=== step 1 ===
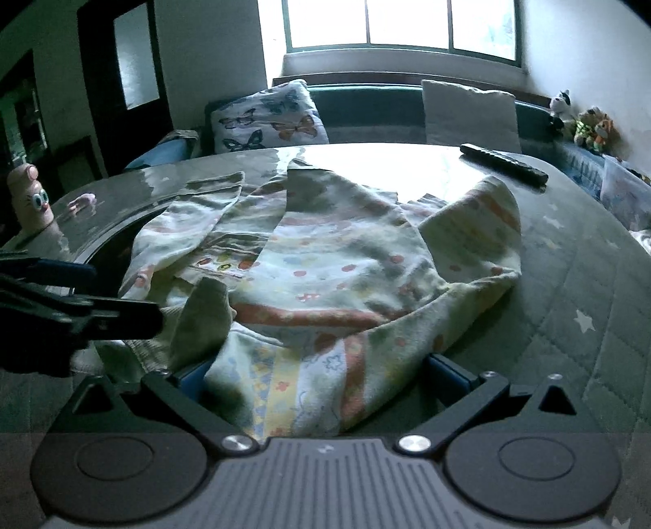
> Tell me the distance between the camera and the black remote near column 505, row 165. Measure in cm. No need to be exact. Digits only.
40
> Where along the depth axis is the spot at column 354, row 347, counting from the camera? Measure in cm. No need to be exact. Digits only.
15
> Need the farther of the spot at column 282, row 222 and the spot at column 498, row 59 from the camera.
spot at column 498, row 59
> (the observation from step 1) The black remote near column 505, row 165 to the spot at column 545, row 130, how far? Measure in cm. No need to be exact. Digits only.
170
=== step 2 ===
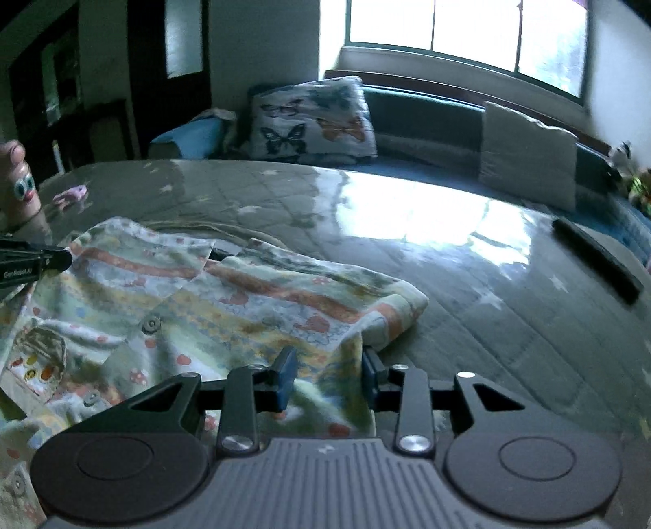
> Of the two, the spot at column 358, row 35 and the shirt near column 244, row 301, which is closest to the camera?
shirt near column 244, row 301
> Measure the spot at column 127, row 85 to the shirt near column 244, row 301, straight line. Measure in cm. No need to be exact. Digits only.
280
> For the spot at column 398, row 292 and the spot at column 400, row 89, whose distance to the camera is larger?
spot at column 400, row 89
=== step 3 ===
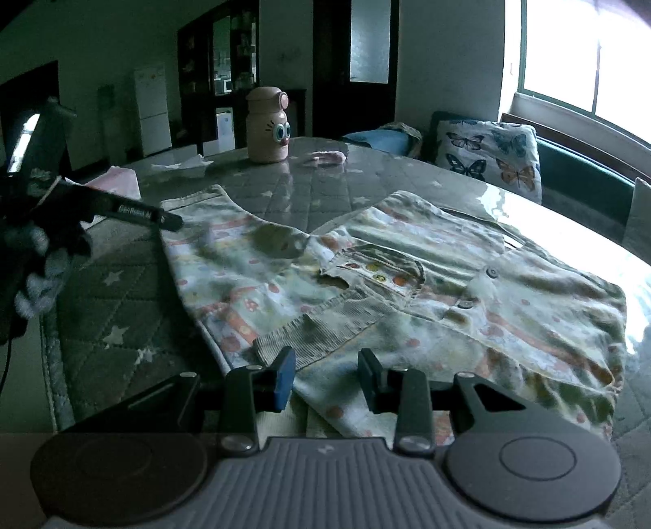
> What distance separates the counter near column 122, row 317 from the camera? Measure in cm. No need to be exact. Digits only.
22
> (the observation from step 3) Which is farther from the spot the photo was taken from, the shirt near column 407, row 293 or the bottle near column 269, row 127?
bottle
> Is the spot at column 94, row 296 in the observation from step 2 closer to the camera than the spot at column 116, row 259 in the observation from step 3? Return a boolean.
true
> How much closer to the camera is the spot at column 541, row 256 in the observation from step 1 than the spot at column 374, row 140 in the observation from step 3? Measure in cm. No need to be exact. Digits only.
120
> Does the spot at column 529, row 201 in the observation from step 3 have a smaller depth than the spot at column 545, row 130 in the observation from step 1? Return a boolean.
true
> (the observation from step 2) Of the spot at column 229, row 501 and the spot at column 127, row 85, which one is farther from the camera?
spot at column 127, row 85
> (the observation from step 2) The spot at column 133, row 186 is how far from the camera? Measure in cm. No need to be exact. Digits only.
39
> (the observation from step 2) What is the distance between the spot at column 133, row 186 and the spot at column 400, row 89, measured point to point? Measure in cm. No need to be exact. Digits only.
194
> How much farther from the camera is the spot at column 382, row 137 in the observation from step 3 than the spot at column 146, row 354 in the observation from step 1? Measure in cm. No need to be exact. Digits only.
132
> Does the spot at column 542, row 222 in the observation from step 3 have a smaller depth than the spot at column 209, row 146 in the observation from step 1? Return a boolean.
true
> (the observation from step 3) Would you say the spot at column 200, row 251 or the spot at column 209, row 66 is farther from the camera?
spot at column 209, row 66
